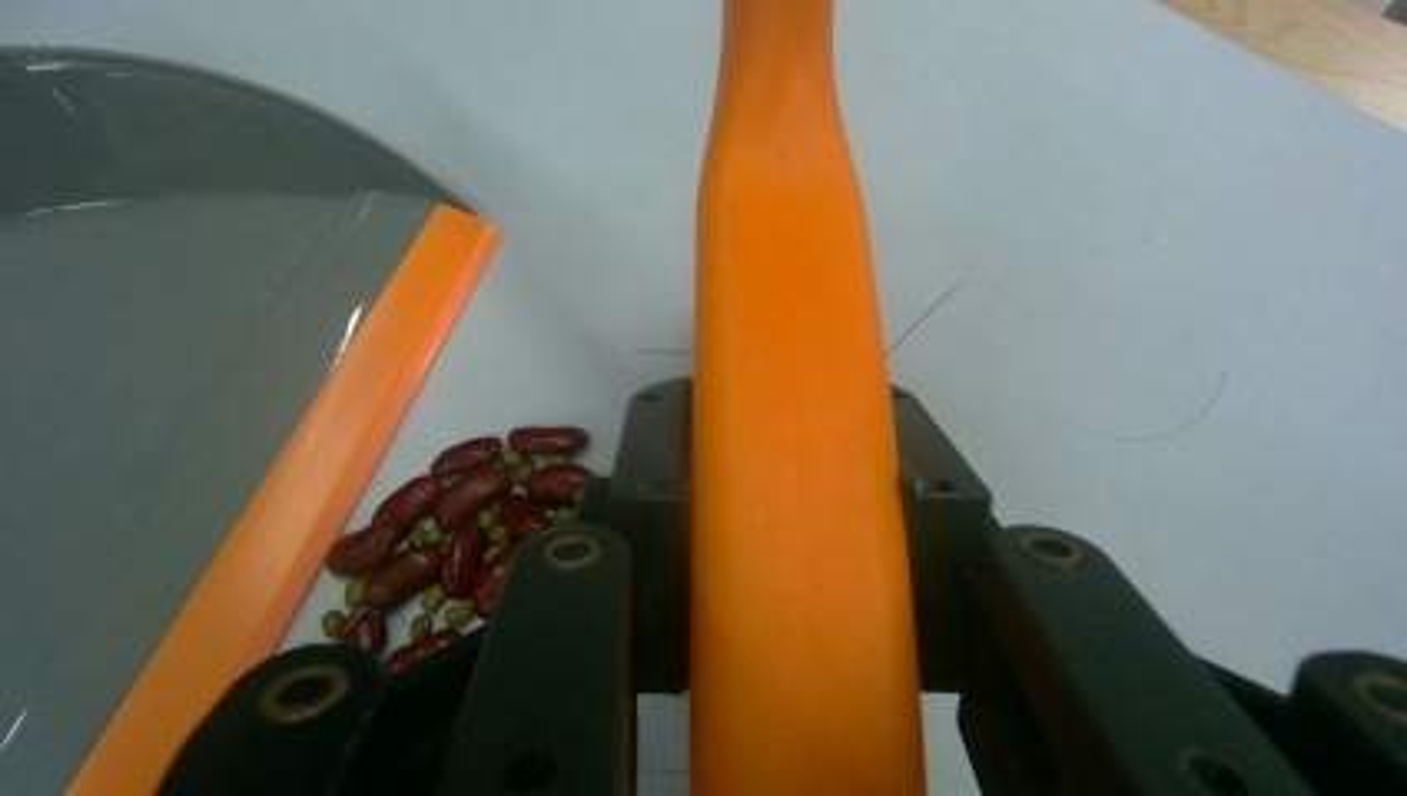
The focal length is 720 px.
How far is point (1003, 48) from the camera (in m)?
0.23
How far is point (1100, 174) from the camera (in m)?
0.21
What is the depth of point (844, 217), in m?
0.10
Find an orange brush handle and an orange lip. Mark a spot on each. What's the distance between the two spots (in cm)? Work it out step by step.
Orange brush handle: pixel (798, 399), depth ≈ 8.3 cm
Orange lip: pixel (300, 532), depth ≈ 14.6 cm
Offset in the image plane ≈ 9.6 cm
Depth offset = 14.6 - 8.3 = 6.3 cm
Straight-line distance = √(offset in the image plane² + depth offset²) = √(9.6² + 6.3²) = 11.5 cm
